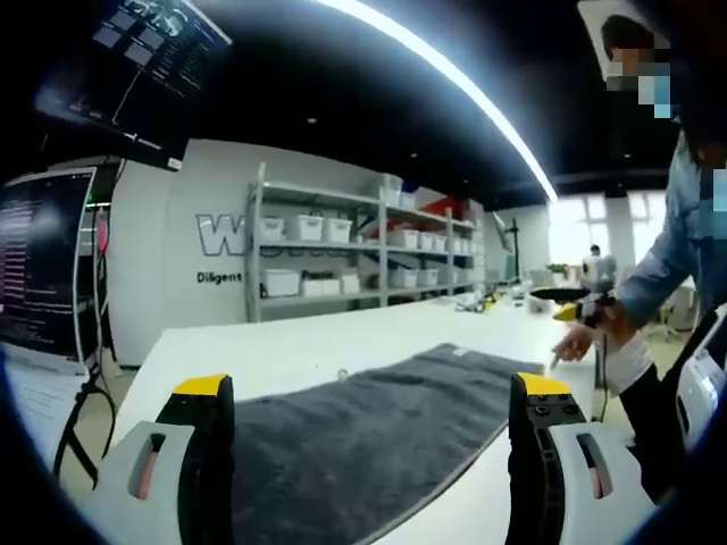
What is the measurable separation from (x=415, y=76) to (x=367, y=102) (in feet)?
2.287

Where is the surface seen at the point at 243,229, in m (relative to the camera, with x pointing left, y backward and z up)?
(1.599, -2.791, 0.544)

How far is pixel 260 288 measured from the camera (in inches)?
106.43

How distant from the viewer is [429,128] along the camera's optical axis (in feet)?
9.573

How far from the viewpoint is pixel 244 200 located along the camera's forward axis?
2.764 m

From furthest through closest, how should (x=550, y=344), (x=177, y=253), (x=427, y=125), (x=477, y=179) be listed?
(x=477, y=179) > (x=427, y=125) > (x=177, y=253) > (x=550, y=344)

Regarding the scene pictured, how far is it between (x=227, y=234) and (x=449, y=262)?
11.796 ft

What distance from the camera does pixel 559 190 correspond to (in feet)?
14.378

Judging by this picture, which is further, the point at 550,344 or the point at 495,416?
the point at 550,344

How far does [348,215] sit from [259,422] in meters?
3.750

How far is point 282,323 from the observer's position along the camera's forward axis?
3.496ft

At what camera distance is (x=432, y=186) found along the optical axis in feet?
16.048

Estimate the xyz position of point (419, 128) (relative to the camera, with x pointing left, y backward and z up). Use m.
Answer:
(-0.741, -2.941, 2.036)

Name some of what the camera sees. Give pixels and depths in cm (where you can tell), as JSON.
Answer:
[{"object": "monitor", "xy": [40, 273]}, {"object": "dark grey towel", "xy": [364, 437], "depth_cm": 28.7}, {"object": "person", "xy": [670, 261]}, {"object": "white table", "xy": [284, 346], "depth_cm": 72.8}]

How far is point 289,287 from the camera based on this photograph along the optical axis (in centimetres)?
279.1

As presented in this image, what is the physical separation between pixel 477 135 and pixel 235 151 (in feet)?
11.441

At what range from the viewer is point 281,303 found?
8.341 ft

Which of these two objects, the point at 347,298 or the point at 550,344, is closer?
the point at 550,344
